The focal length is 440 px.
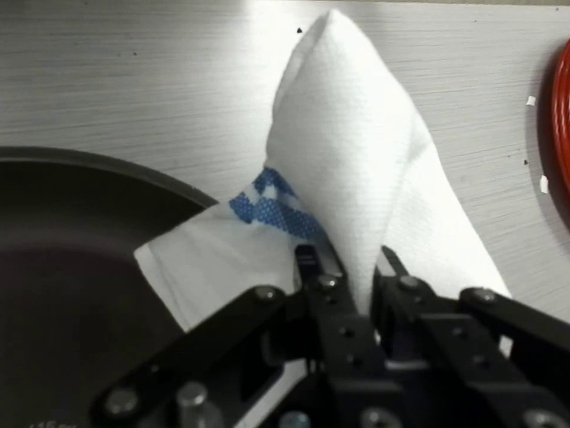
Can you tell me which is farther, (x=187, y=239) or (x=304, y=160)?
(x=187, y=239)

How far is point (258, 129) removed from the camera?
0.299 m

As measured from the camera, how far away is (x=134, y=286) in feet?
0.802

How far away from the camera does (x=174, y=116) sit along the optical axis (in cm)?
27.2

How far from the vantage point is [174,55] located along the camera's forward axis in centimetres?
27.7

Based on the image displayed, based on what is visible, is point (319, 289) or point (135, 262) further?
point (135, 262)

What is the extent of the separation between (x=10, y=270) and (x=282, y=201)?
0.153 metres

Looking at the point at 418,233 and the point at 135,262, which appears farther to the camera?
the point at 135,262

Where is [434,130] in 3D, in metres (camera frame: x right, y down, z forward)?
(0.126, -0.071, 0.377)

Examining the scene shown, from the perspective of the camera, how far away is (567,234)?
44.5cm

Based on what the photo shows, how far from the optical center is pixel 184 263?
184 mm

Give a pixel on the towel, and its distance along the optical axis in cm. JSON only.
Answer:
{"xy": [342, 131], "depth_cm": 14.8}

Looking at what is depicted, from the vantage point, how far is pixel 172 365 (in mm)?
91

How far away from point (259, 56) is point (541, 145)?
0.305 meters

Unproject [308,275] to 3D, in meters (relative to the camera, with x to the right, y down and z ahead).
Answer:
(0.007, 0.020, 0.142)

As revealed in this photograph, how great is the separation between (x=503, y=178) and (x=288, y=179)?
0.317 metres

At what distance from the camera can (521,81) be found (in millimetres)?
438

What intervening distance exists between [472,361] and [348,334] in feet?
0.084
